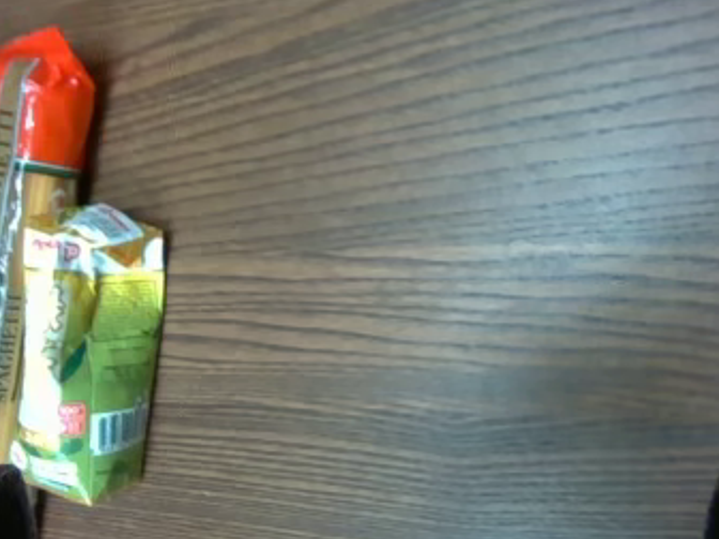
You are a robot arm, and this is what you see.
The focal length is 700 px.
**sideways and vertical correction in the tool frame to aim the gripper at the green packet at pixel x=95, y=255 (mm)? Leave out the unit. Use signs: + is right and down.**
[-127, 64]

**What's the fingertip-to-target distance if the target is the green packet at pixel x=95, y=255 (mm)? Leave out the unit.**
262

